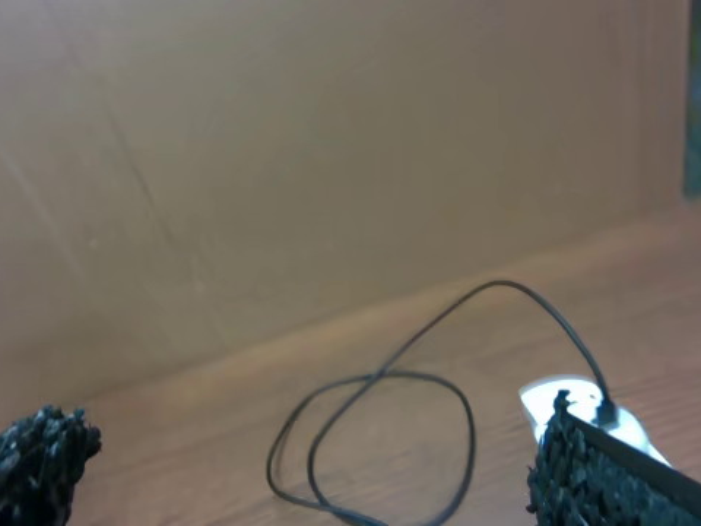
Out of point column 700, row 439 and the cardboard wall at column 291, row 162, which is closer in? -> point column 700, row 439
